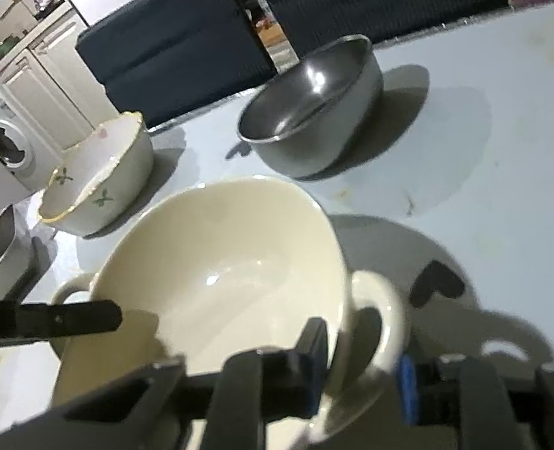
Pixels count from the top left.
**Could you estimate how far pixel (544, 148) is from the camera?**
0.223 m

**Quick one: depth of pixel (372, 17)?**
0.697 m

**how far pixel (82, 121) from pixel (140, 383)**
2.674 m

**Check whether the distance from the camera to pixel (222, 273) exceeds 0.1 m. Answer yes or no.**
Yes

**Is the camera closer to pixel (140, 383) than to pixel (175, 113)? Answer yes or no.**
Yes

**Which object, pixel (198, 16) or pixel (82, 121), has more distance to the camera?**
Pixel (82, 121)

